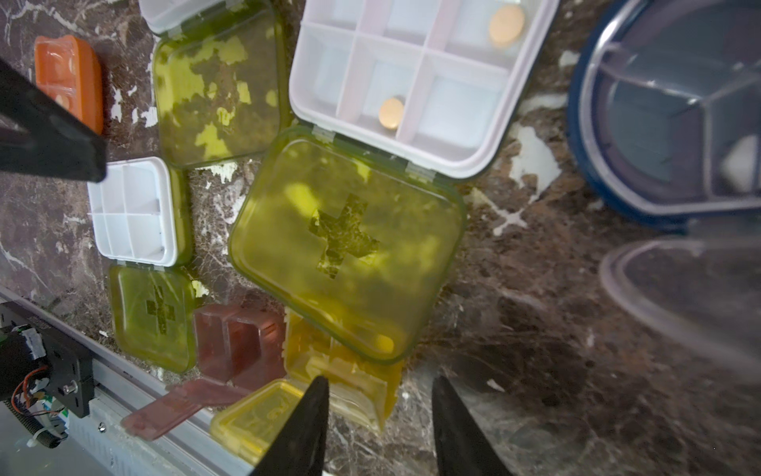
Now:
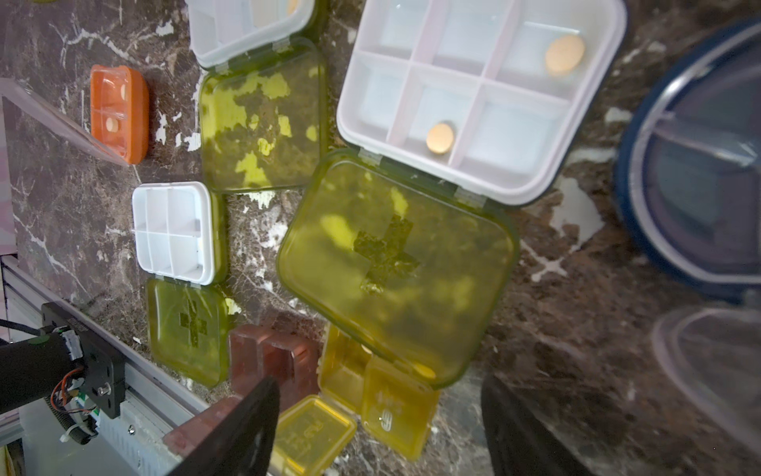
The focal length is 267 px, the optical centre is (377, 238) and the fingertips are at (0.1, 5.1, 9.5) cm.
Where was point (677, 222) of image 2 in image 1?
[628, 161]
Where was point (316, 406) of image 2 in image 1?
[282, 389]
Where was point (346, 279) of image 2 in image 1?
[302, 261]
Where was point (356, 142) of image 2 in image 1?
[310, 119]
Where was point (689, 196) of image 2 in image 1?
[639, 135]
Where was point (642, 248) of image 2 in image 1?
[596, 192]
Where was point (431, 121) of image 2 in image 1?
[383, 97]
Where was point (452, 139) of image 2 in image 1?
[402, 109]
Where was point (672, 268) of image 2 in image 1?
[623, 204]
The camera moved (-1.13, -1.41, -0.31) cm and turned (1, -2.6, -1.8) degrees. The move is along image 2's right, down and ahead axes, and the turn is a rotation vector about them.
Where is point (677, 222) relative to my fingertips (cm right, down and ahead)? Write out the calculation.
Match in image 1: (628, 161)
Lens distortion: small
With the camera's turn undone = (628, 161) rotated by (-1, 2.6, 1.8) degrees = (653, 171)
Disparity in y = 171 − 222 = -51 px
Pixels from centre = 171 − 238 = -67 px
Depth = (focal length × move down − pixels from centre × move ahead) ÷ disparity = (267 × (-1.41) − (-67) × (-0.31)) ÷ (-51) = (-376.47 − 20.77) ÷ (-51) = -397.24 ÷ (-51) = 7.8 cm
Right of the camera = (x − centre x) × depth ÷ focal length = (677 − 377) × 7.8 ÷ 267 = 8.8 cm
Down from the camera = (y − centre y) × depth ÷ focal length = (222 − 238) × 7.8 ÷ 267 = -0.5 cm
From the fingertips = (right, down, depth) − fingertips = (8.8, -0.5, 7.8) − (0.1, 5.1, 9.5) = (8.7, -5.6, -1.7) cm
Would the fingertips close on that exact spot? no
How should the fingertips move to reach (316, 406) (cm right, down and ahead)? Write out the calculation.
Match in image 1: (282, 389)
Lens distortion: small
With the camera's turn undone = (282, 389) rotated by (-1, 2.6, 1.8) degrees = (290, 390)
Disparity in x = 290 − 316 = -26 px
Pixels from centre = 290 − 377 = -87 px
Depth = (focal length × move right − pixels from centre × move ahead) ÷ disparity = (267 × (-1.13) − (-87) × (-0.31)) ÷ (-26) = (-301.71 − 26.97) ÷ (-26) = -328.68 ÷ (-26) = 12.6 cm
Right of the camera ≈ -2.9 cm
Down from the camera ≈ 7.3 cm
From the fingertips = (right, down, depth) − fingertips = (-2.9, 7.3, 12.6) − (0.1, 5.1, 9.5) = (-3.0, 2.2, 3.1) cm
Would the fingertips close on that exact spot? no
